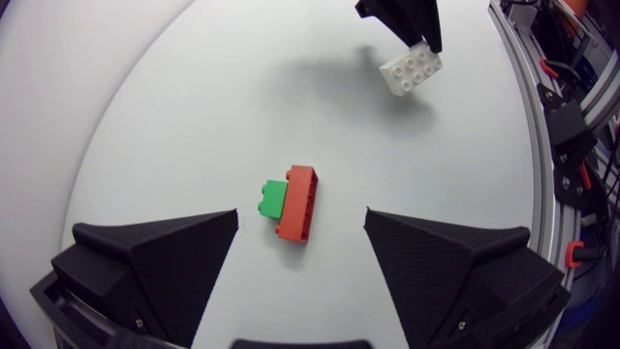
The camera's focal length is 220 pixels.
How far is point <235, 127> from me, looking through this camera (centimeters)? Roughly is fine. The camera is 26 cm from point <235, 127>.
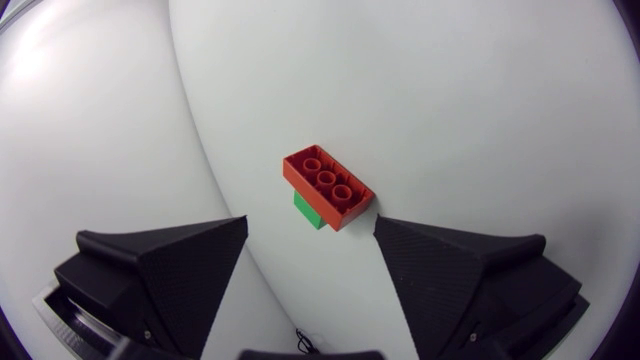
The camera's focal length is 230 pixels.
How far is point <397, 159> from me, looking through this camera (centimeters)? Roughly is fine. The camera is 13 cm from point <397, 159>.
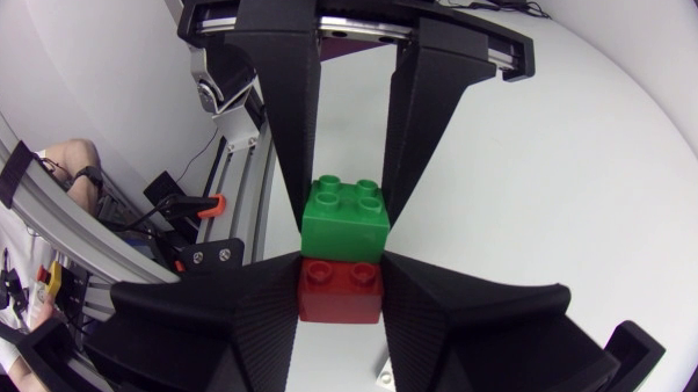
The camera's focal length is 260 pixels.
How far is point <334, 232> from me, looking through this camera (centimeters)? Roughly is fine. The camera is 9 cm from point <334, 232>.
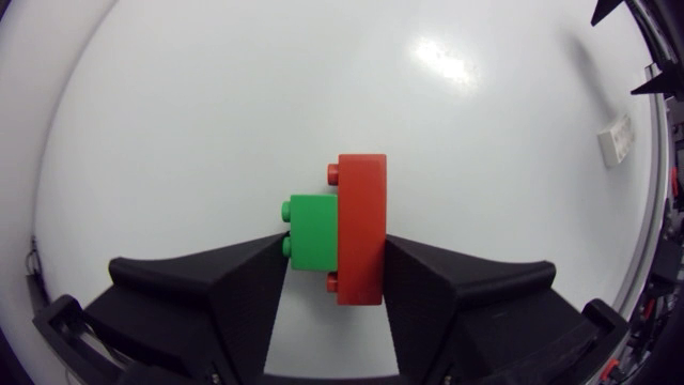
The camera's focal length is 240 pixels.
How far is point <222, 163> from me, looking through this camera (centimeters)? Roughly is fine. The camera is 15 cm from point <222, 163>.
